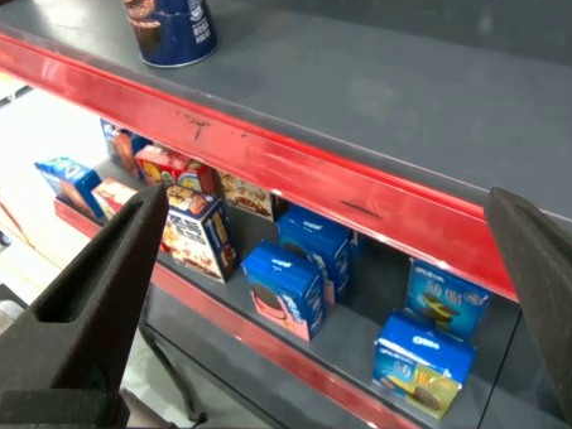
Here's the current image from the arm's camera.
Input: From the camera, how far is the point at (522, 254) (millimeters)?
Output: Close to 101 mm.
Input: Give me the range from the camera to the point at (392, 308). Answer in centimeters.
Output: The camera is 58.7 cm from the point at (392, 308).
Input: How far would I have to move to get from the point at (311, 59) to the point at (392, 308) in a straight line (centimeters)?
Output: That's roughly 39.3 cm.
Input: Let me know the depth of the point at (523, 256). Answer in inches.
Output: That's 4.0 in.
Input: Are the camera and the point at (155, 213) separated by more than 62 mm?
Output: yes
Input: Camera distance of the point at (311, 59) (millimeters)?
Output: The depth is 319 mm.
